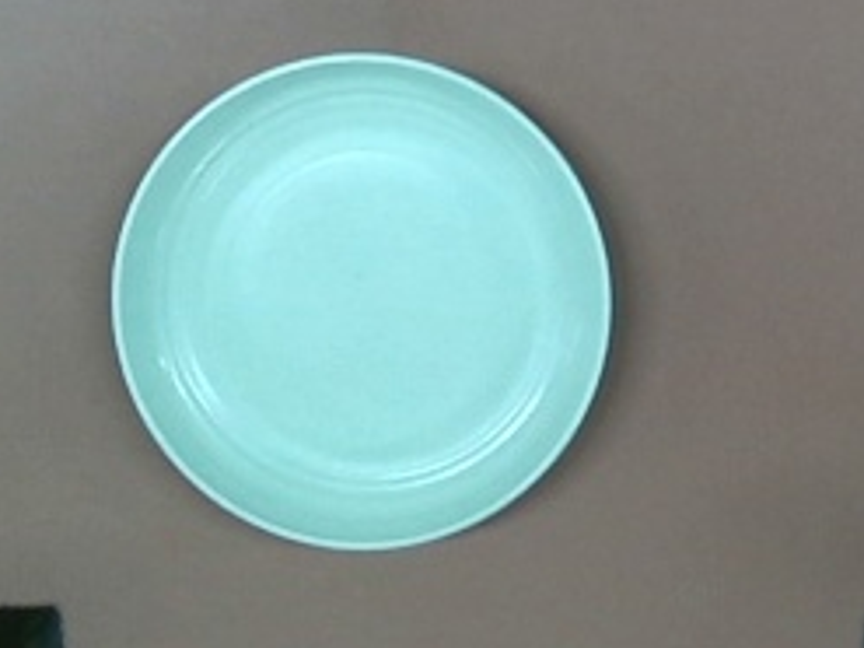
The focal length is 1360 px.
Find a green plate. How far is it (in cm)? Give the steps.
Position in the image: (358, 267)
Endpoints: (186, 125), (537, 476)
Apparent size = √((537 − 186)² + (476 − 125)²) = 496 px
Real size ≈ 19.9 cm
Distance = focal length × real size ÷ apparent size = 1360 × 19.9 ÷ 496 = 54.6 cm
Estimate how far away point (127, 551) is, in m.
0.573
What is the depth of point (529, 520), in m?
0.569
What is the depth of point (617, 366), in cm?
56.6
